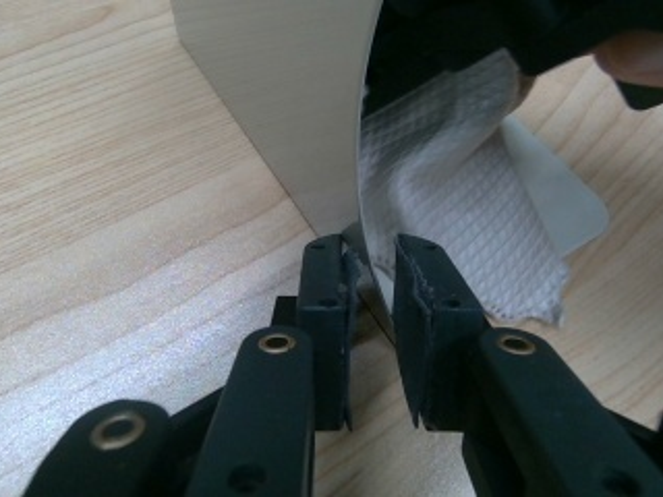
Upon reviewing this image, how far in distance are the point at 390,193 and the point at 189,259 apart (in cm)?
5.5

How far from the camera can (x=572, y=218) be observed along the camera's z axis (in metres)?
0.135

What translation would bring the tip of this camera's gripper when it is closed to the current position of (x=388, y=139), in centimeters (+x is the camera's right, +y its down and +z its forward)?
(0.8, -3.9, 2.0)

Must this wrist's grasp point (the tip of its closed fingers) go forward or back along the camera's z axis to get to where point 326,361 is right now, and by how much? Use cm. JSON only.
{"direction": "back", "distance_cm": 4.0}

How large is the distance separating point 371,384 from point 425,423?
0.097 ft

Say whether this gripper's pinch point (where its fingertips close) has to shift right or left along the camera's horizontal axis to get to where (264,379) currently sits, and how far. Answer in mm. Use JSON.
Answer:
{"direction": "left", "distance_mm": 18}

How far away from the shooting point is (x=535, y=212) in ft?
0.414

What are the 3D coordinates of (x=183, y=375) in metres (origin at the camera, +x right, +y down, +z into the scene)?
(-0.034, 0.029, 0.101)

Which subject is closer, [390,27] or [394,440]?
[394,440]

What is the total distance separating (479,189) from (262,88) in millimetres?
65

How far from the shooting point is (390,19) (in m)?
0.123

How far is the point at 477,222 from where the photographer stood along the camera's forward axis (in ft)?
0.379

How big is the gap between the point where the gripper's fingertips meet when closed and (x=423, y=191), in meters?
0.028

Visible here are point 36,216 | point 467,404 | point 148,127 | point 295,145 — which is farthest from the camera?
point 148,127

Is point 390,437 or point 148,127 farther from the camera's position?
point 148,127

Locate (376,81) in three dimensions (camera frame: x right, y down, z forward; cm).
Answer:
(1.2, -4.6, 12.5)

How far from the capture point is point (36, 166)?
0.414 feet

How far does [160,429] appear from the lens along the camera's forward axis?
54mm

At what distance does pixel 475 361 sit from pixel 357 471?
0.043 meters

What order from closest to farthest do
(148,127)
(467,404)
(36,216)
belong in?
(467,404), (36,216), (148,127)

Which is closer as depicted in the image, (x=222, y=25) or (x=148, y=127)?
(x=222, y=25)

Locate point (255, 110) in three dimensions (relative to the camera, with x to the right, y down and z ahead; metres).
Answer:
(-0.019, -0.034, 0.110)

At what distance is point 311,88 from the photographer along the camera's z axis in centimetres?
8.0

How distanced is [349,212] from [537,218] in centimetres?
6.7

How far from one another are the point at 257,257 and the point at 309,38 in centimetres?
6.1

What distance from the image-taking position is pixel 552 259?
0.116 metres

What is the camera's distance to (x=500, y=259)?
108mm
